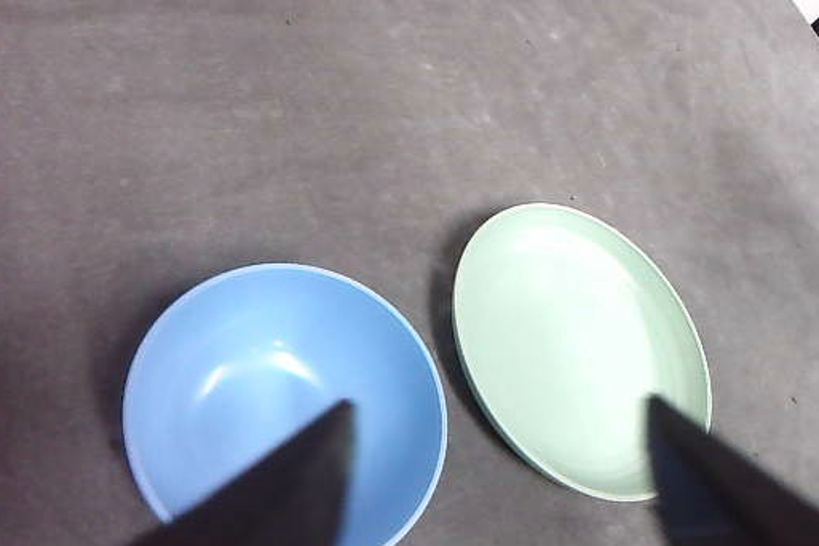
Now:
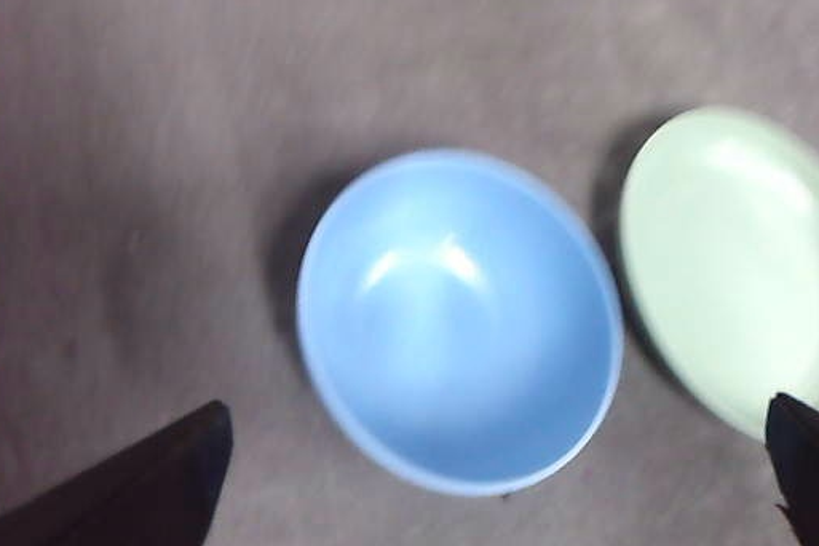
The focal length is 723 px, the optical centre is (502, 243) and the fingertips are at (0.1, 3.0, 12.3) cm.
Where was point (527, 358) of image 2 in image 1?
[362, 447]
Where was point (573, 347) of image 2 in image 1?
[407, 431]
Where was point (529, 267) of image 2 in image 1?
[363, 361]
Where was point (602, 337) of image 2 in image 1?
[432, 419]
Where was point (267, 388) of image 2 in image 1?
[104, 508]
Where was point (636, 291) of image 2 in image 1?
[471, 374]
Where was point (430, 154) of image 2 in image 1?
[261, 265]
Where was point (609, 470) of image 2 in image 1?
out of view
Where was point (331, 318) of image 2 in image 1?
[163, 433]
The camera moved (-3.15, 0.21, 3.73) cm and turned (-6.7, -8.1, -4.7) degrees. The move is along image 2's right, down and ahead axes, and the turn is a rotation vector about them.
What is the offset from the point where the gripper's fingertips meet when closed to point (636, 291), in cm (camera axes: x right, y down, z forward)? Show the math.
In image 1: (471, 374)
Lens distortion: small
Without the rotation = (471, 374) rotated by (6.7, 8.1, 4.7) degrees = (566, 290)
Parallax in x = 566 − 636 = -70 px
Pixels from centre = 566 − 502 = 64 px
Depth = (focal length × move right − pixels from centre × move ahead) / parallax = (723 × (-3.15) − 64 × 3.73) / (-70) = (-2277.45 − 238.72) / (-70) = -2516.17 / (-70) = 35.9 cm
Right of the camera = (x − centre x) × depth / focal length = (636 − 502) × 35.9 / 723 = 6.7 cm
Down from the camera = (y − centre y) × depth / focal length = (291 − 243) × 35.9 / 723 = 2.4 cm
Offset = (right, down, depth) − fingertips = (6.7, 2.4, 35.9) − (0.1, 3.0, 12.3) = (6.6, -0.6, 23.6) cm
Would the fingertips close on that exact spot? no
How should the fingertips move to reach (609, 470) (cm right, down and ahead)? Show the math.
In image 1: out of view, so can't triangulate
Depth by eye ≈ 35.2 cm
Right of the camera = (x − centre x) × depth / focal length = (609 − 502) × 35.2 / 723 = 5.2 cm
Down from the camera = (y − centre y) × depth / focal length = (470 − 243) × 35.2 / 723 = 11.1 cm
Offset = (right, down, depth) − fingertips = (5.2, 11.1, 35.2) − (0.1, 3.0, 12.3) = (5.1, 8.1, 22.9) cm
Would the fingertips close on that exact spot? no
